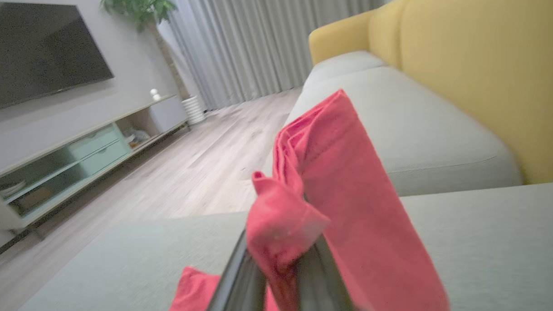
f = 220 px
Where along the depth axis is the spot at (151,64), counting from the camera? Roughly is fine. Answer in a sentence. Measured from the camera, the spot at (151,64) is 2.9 meters away.
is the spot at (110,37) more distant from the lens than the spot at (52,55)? yes
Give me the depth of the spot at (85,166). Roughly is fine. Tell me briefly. The camera depth at the spot at (85,166) is 1.7 meters.
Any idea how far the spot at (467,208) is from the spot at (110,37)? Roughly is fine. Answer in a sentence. The spot at (467,208) and the spot at (110,37) sit about 3.3 meters from each other.
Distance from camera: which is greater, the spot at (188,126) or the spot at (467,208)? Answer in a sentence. Of the spot at (188,126) and the spot at (467,208), the camera is farther from the spot at (188,126).
